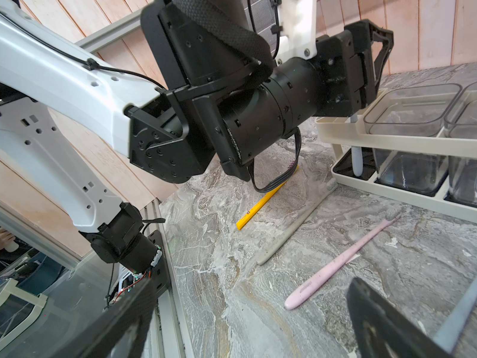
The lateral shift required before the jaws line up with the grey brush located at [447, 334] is 16.3 centimetres to the right.
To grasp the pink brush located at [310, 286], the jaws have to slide right.
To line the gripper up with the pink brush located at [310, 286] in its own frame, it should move 7.0 centimetres to the right and 13.4 centimetres down.
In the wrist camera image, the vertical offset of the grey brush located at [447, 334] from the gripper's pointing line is 9.8 centimetres down.
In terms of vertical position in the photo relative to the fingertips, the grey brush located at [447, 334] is further down.
